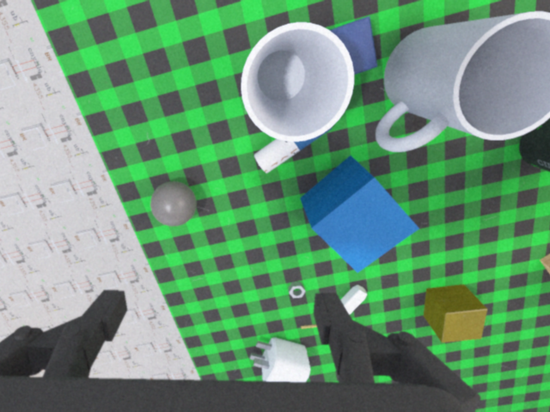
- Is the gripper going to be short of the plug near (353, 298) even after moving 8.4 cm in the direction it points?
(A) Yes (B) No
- A
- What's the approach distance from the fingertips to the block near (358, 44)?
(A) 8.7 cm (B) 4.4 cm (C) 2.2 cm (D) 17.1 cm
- D
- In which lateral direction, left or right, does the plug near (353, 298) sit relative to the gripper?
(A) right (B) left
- A
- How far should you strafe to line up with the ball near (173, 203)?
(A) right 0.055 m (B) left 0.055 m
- B
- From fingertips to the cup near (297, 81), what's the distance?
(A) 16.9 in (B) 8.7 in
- B
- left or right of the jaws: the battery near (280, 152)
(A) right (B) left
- A
